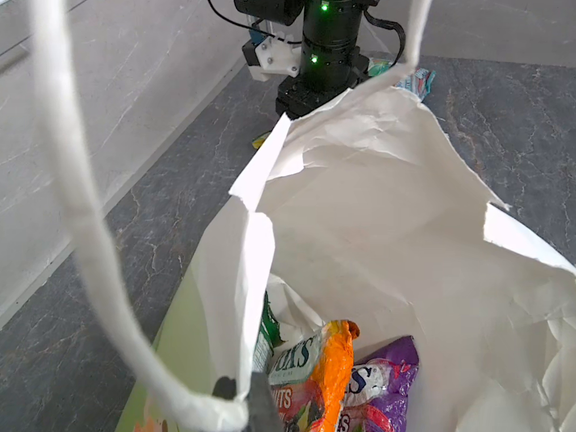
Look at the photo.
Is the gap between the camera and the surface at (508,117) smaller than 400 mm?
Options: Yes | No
No
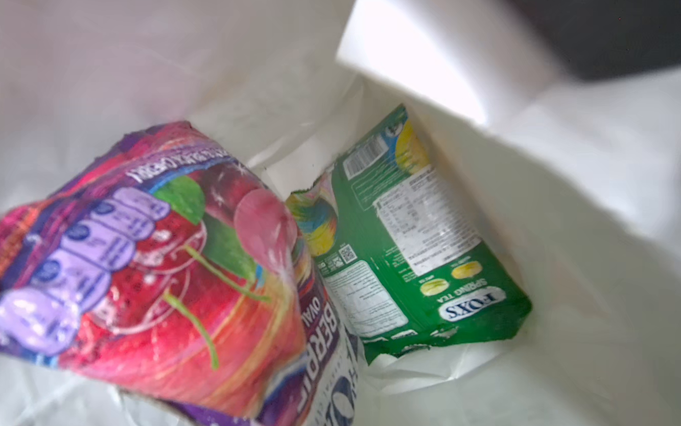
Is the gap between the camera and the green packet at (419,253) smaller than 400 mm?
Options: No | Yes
Yes
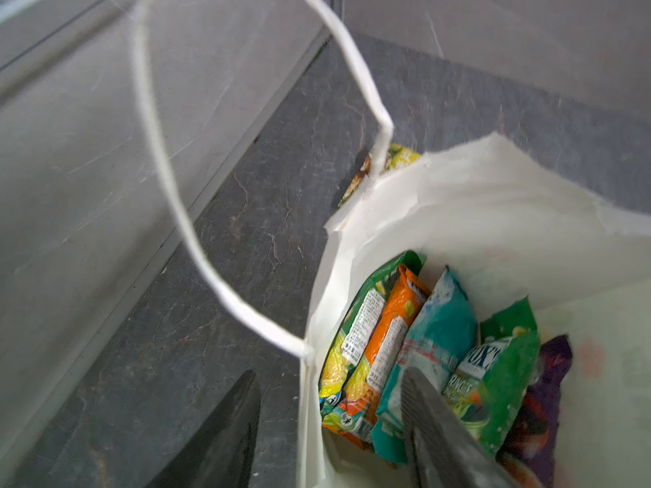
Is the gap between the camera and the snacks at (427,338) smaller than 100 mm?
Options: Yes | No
No
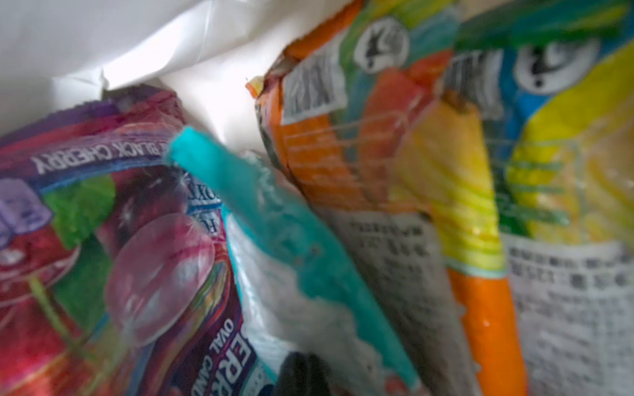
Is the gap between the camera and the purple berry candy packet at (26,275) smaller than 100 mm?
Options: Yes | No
Yes
